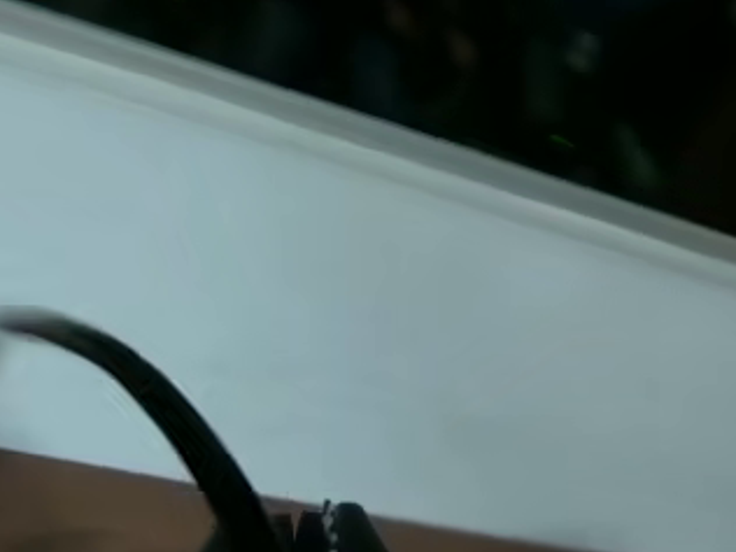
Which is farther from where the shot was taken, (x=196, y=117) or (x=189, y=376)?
(x=189, y=376)

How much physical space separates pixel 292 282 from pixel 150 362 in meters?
0.140

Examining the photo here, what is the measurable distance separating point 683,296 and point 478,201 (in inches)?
8.77

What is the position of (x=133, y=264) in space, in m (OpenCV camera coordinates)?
(-0.179, -0.009, 0.565)

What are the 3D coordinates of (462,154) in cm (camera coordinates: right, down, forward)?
(7.3, -9.5, 60.7)

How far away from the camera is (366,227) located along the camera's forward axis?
22.88 inches

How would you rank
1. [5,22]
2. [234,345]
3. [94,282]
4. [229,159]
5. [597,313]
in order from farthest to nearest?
[597,313]
[234,345]
[94,282]
[229,159]
[5,22]

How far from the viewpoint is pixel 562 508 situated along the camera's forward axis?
2.689 feet

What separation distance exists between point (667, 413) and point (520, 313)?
218 mm

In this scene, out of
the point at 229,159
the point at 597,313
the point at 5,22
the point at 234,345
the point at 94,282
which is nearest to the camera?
the point at 5,22

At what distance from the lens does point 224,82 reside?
53.0 cm

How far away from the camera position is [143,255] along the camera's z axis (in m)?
0.561

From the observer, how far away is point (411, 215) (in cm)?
58.2

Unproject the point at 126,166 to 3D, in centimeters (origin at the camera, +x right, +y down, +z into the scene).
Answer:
(-17.0, -7.7, 51.9)

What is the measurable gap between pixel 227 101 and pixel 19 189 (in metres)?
0.161

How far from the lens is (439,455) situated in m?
0.739

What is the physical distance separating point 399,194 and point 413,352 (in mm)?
156

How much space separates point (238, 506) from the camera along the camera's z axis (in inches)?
3.48

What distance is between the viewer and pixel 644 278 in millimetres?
659

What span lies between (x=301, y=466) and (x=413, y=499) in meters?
0.129

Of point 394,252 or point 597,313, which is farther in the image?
point 597,313

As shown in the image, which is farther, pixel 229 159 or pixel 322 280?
pixel 322 280

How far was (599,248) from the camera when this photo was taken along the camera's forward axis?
63.2 centimetres
